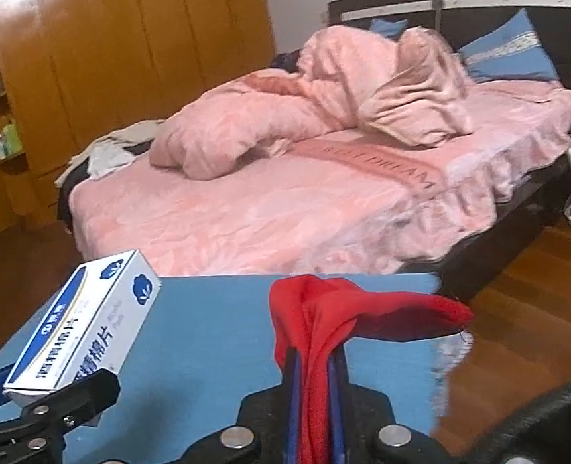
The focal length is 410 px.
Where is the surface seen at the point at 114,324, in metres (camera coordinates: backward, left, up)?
(-0.195, 0.090, -0.047)

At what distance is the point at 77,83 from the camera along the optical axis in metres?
2.62

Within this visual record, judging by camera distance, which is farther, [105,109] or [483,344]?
[105,109]

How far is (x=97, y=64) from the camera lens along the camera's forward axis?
2.66m

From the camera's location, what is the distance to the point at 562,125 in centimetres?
125.6

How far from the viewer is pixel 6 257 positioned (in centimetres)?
237.8

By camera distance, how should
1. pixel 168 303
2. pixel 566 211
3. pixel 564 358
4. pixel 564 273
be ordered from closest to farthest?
pixel 168 303 → pixel 564 358 → pixel 564 273 → pixel 566 211

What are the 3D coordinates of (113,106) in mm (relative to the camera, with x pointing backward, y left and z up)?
(-2843, 1334, 972)

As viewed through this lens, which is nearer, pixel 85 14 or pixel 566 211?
pixel 566 211

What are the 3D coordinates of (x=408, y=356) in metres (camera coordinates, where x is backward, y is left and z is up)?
(-0.358, -0.115, -0.116)

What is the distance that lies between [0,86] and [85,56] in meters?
0.72

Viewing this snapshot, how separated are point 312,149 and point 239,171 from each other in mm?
222

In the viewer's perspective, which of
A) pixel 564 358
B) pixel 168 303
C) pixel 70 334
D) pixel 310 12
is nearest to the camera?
pixel 70 334

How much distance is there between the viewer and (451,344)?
0.49m

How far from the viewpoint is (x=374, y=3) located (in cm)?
233.4

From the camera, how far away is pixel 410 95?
1.01 meters

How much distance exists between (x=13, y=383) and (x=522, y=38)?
2045 mm

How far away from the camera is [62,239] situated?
2.41 meters

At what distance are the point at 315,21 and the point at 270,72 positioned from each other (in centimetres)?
176.0

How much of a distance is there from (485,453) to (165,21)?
3.40m

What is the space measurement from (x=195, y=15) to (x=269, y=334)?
3.28 meters

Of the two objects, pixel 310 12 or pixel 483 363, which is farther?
pixel 310 12

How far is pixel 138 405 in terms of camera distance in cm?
36.1
